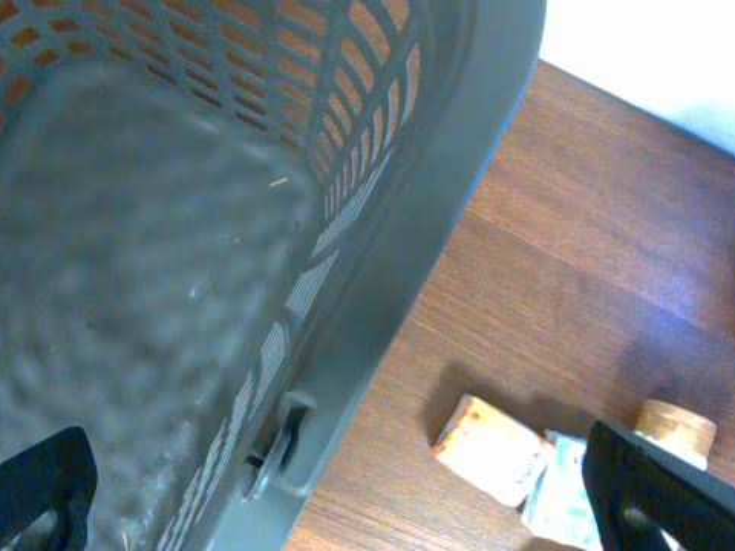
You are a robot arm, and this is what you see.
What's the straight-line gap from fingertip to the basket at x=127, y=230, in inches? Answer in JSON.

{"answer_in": 12.8}

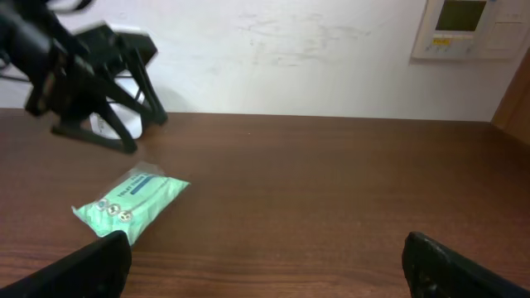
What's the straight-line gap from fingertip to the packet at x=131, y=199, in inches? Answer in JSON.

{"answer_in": 10.0}

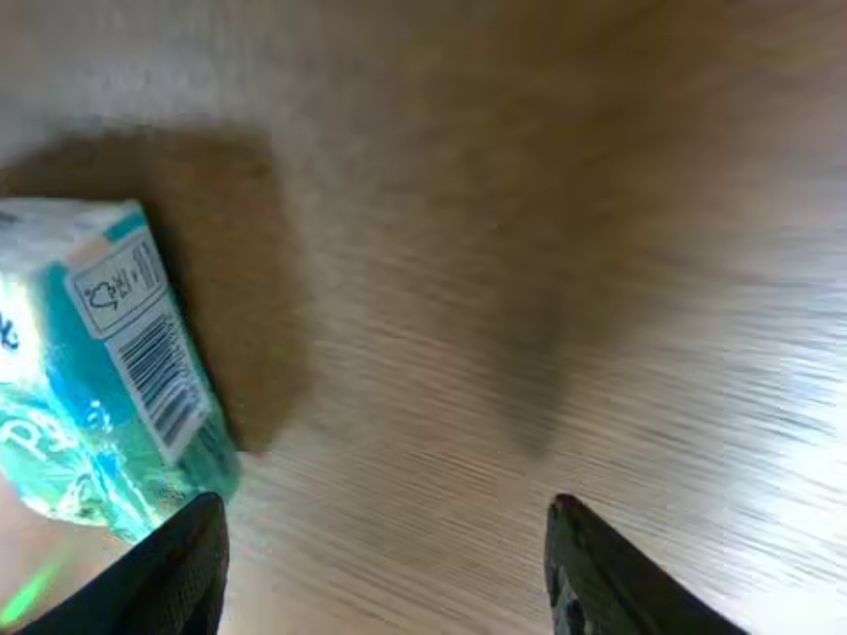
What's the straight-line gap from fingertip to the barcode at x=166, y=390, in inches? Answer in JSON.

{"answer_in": 2.0}

